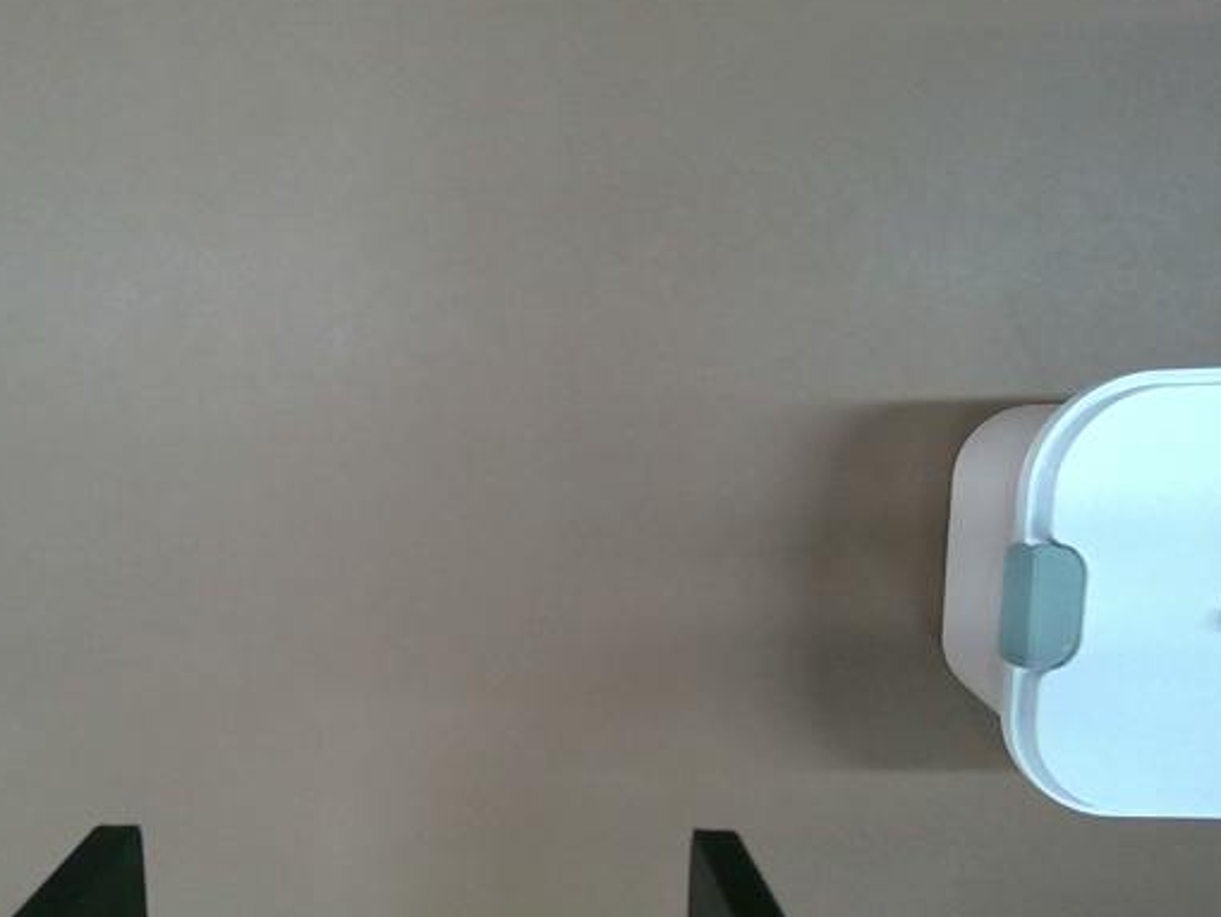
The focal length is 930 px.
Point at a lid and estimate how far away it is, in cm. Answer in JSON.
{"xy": [1119, 568], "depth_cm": 47.0}
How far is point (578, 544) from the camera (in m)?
0.630
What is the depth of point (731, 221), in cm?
59.6
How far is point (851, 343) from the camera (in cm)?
60.5
